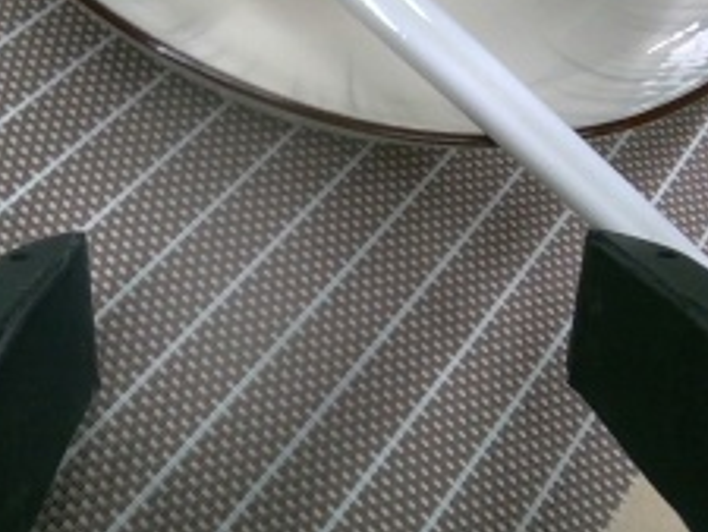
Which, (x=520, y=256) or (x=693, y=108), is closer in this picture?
(x=520, y=256)

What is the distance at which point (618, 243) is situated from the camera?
0.309 ft

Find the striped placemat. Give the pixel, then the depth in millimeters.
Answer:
[206,291], 117 millimeters

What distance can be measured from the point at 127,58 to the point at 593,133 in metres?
0.08

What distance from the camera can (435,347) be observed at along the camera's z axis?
12.7cm

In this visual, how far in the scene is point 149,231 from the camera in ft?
0.39

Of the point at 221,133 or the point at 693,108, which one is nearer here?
the point at 221,133

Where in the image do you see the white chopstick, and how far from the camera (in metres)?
[451,48], 0.091 metres

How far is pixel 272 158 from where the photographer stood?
0.13m

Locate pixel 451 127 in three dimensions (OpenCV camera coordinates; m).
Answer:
(0.016, -0.024, 0.119)

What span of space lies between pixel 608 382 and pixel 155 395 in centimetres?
6.8

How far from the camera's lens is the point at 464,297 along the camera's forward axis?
131 millimetres

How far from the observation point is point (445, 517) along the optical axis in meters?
0.12

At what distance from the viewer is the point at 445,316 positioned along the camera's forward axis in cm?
12.9

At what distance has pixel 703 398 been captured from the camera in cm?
7.9

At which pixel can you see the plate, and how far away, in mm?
[687,26], 139 mm

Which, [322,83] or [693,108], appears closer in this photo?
[322,83]

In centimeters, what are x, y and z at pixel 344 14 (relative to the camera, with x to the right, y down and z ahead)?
(-0.2, -5.0, 13.3)

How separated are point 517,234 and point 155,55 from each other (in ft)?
0.26
